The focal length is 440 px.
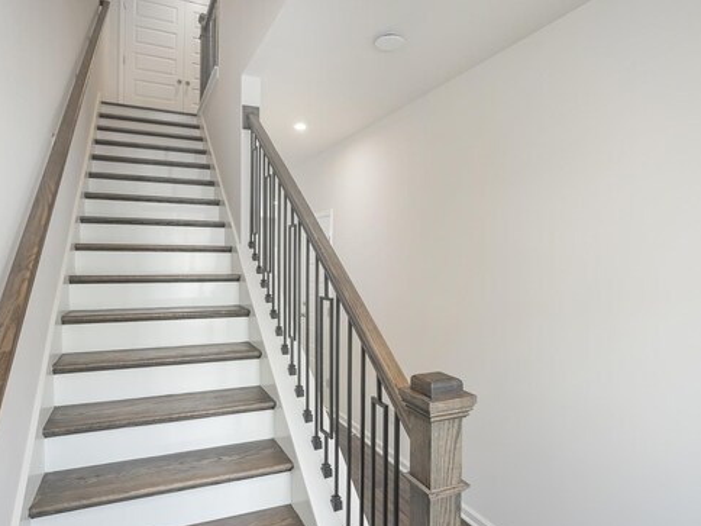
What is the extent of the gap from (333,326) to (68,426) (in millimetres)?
1057

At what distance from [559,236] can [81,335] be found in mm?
2284

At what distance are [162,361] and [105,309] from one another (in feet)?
1.96

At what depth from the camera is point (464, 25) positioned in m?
2.10

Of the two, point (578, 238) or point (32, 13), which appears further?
point (578, 238)

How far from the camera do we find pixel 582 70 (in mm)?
1976

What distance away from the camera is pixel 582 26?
197 cm

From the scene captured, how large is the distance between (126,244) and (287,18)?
1.57m

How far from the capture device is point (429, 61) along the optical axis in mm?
2468

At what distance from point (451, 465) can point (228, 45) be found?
3.08 metres

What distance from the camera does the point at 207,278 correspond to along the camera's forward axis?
2.51m

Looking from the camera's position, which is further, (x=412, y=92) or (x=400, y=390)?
(x=412, y=92)

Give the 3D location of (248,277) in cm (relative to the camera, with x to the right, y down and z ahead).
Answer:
(-57, 8, 247)

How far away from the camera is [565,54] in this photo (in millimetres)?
2048

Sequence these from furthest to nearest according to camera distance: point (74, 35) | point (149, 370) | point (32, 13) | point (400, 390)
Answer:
point (74, 35) → point (149, 370) → point (32, 13) → point (400, 390)

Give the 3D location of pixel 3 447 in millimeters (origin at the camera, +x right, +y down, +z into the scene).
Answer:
(-937, 496, 1175)

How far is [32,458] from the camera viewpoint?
57.0 inches

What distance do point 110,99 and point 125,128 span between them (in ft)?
6.30

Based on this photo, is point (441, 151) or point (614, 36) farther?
point (441, 151)

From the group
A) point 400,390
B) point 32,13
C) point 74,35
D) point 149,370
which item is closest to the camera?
point 400,390

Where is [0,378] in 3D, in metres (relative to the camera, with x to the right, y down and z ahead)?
(-0.74, 0.24, 0.92)

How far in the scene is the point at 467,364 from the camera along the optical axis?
8.54 feet

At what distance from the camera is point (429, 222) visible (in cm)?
295
